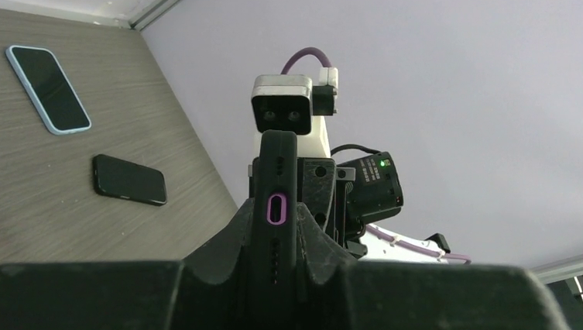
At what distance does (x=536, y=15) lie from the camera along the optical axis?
2.317 feet

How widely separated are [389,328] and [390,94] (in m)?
0.823

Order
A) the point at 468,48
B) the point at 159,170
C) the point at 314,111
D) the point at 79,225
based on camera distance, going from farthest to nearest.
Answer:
the point at 468,48
the point at 159,170
the point at 79,225
the point at 314,111

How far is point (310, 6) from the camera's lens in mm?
781

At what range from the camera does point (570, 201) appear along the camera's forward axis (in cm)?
79.1

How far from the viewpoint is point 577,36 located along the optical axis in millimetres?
704

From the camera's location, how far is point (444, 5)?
731mm

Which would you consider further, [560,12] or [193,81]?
[193,81]

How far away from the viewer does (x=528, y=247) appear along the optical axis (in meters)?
0.837

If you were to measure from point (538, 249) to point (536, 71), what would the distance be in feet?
1.392

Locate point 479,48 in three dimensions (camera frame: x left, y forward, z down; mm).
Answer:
(-411, 741, -255)

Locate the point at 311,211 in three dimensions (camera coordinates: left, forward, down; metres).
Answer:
(-0.013, 0.221, 0.030)

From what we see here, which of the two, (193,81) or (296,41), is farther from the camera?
(193,81)

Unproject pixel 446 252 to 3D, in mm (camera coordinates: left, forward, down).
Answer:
(-225, 495, 128)

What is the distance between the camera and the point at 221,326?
0.197ft

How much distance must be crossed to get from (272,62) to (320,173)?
2.154ft

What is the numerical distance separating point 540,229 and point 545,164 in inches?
6.39

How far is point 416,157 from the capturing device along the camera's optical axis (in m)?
0.829

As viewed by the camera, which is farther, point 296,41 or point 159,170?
point 296,41

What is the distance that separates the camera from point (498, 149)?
79.1 centimetres

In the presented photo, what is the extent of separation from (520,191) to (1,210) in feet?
3.252

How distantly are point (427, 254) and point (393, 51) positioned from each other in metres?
0.495

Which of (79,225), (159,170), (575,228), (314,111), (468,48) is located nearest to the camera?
(314,111)
